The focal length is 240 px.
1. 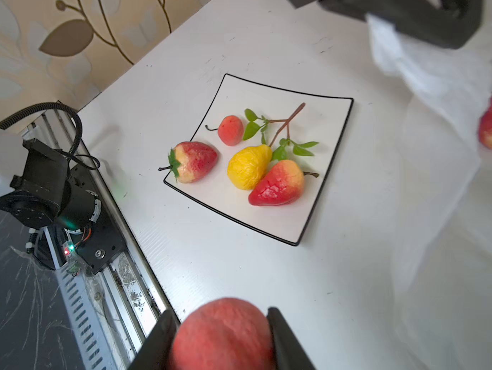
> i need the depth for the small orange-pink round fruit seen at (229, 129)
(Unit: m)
Approx. 0.355 m.
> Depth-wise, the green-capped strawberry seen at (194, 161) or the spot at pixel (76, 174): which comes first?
The green-capped strawberry seen at (194, 161).
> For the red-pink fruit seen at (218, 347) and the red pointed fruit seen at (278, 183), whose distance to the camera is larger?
The red pointed fruit.
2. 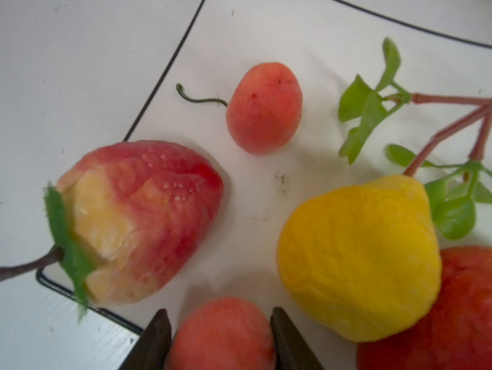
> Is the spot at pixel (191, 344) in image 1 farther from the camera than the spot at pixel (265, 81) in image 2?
Nope.
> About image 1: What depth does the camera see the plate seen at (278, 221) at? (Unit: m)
Approx. 0.324 m.
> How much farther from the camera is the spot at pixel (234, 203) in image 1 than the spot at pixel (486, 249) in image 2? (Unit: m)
0.245 m.
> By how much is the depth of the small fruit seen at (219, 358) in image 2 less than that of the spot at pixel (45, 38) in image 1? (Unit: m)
0.375 m.
